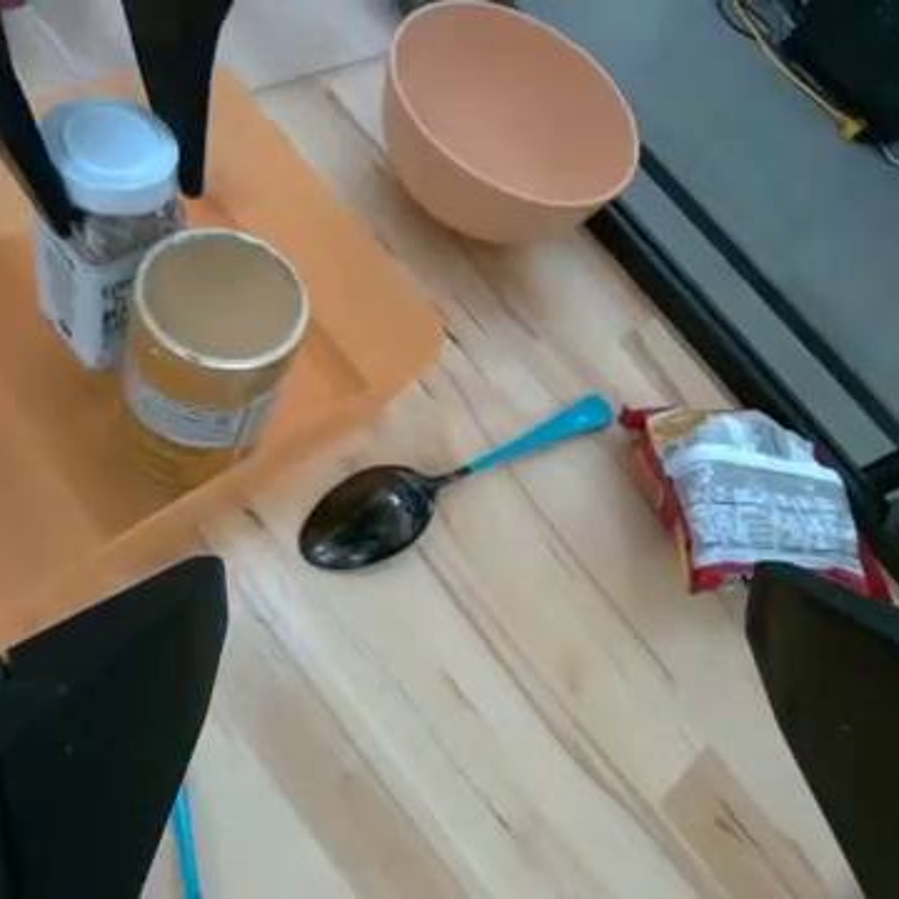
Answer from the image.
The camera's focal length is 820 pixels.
finger alignment to the white cap at pixel x=108, y=156 - Left: 11.2 cm and up: 5.3 cm.
the tan-lidded jar at pixel x=211, y=330 depth along approach from fingertips - 17.1 cm.
gripper advance to level with the white cap at pixel x=108, y=156 - 19.1 cm.
lateral correction for the tan-lidded jar at pixel x=211, y=330 - Left: 7.8 cm.
